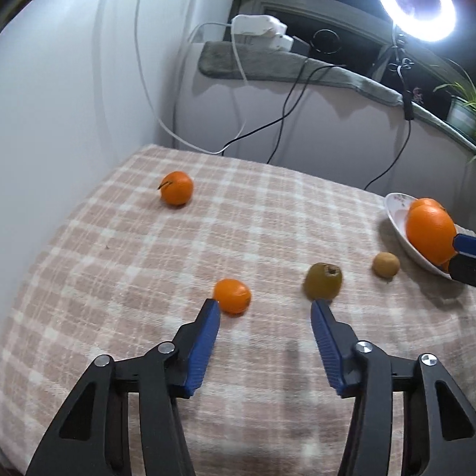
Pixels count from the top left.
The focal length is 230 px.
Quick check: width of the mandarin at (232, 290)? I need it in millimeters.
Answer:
28mm
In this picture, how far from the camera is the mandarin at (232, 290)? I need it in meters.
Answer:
0.154m
